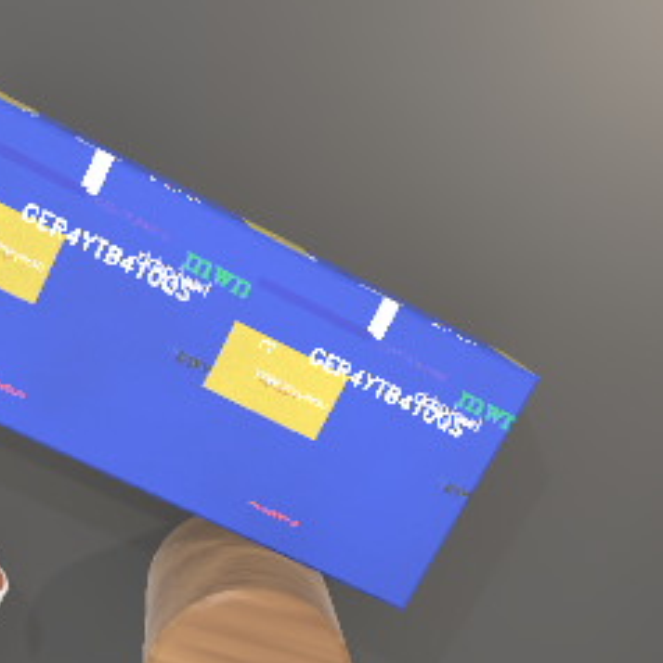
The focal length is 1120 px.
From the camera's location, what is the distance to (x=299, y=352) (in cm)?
19.7

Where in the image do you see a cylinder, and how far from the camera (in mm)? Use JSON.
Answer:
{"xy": [240, 656], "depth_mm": 185}

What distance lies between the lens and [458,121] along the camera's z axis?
0.725ft

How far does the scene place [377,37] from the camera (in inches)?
8.52

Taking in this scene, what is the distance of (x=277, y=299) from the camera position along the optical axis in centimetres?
19.5

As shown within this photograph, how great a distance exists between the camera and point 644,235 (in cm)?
23.0

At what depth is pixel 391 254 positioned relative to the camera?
0.224m

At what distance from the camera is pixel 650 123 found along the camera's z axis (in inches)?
8.91

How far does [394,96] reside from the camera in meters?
0.219

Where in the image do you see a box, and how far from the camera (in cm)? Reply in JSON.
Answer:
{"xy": [185, 349], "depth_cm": 19.4}
